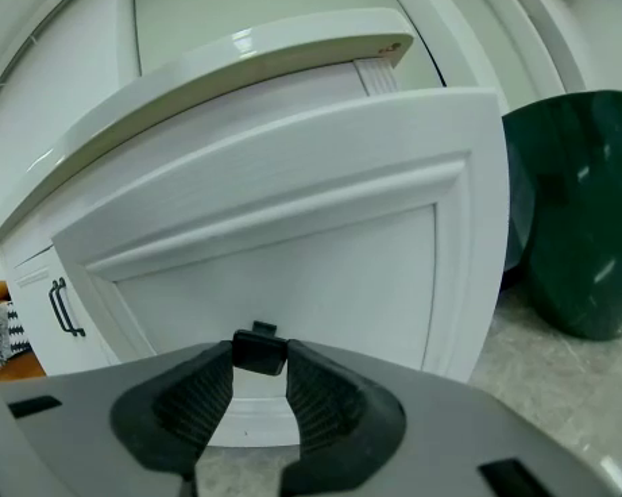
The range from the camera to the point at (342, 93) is 20.8 centimetres.
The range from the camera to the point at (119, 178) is 18.9 centimetres.
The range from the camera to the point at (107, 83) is 43.6 centimetres.
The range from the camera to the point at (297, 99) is 20.3 centimetres.
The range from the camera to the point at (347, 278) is 12.5 centimetres.
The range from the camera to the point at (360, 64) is 19.9 centimetres.
